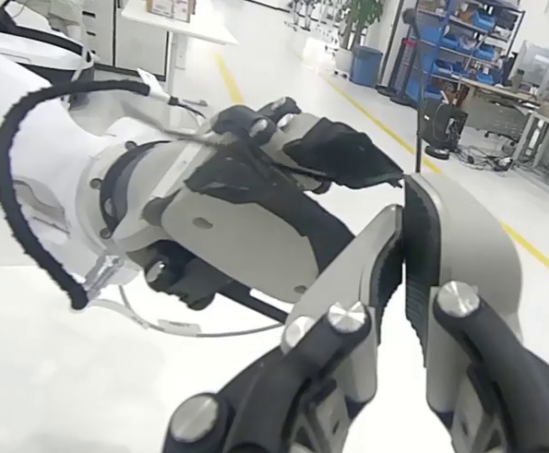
<question>What's the camera's distance to the surface at (226, 435) (centimetres)? Reply in plain English.</question>
<answer>Maybe 7.4 cm.</answer>
<question>is the surface at (299, 21) further away than 310 cm from cam</question>
<answer>Yes</answer>
<question>what depth is the surface at (442, 378) at
Give it in centimetres. Reply in plain English.</question>
<answer>Approximately 8.4 cm.</answer>
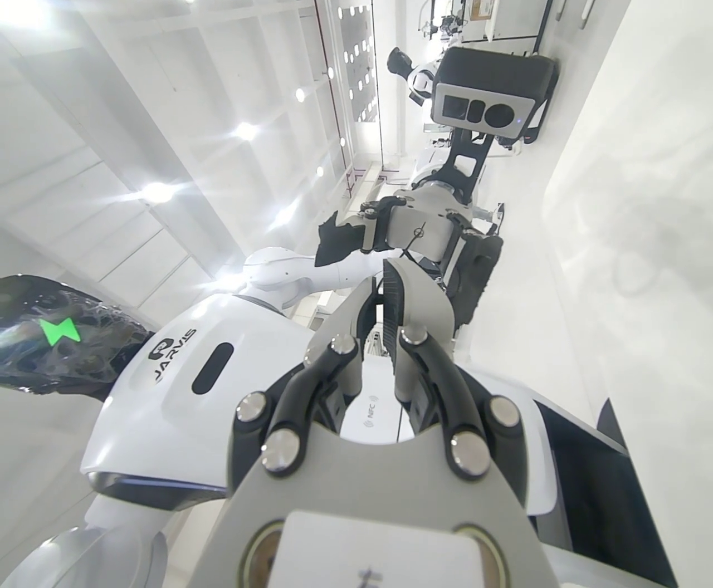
<question>What's the camera's distance to the surface at (312, 531) (centimetres)? Reply in plain English.</question>
<answer>Maybe 4.8 cm.</answer>
<question>is the surface at (496, 15) further away than 400 cm from cam</question>
<answer>No</answer>
<question>what depth is the surface at (123, 195) at
Give it in centimetres. Reply in plain English.</question>
<answer>Approximately 391.8 cm.</answer>
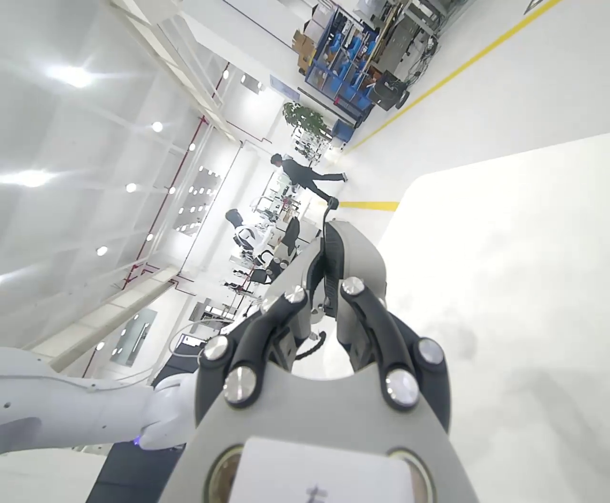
<question>What's the camera's distance to the counter at pixel (501, 246) (centimetres)? Reply in plain English.</question>
<answer>Maybe 30.8 cm.</answer>
<question>is the surface at (404, 111) further away than 100 cm from cam</question>
<answer>Yes</answer>
<question>what depth is the surface at (85, 357) at
Give it in centimetres. Reply in plain English.</question>
<answer>Approximately 520.8 cm.</answer>
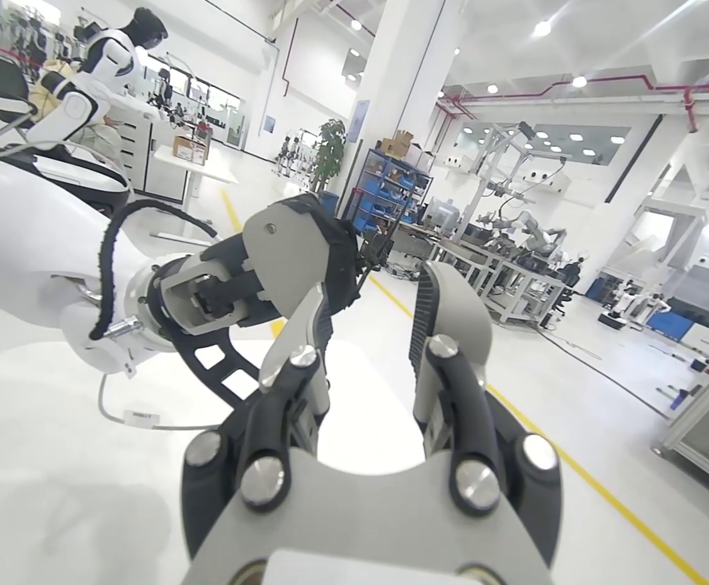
<question>What's the camera's distance to the surface at (416, 153) (centimetres)? Reply in plain English.</question>
<answer>Maybe 488.7 cm.</answer>
<question>is the surface at (352, 446) further away than 30 cm from cam</question>
<answer>Yes</answer>
<question>what depth is the surface at (413, 302) at
Give it in centimetres. Reply in plain English.</question>
<answer>Approximately 331.9 cm.</answer>
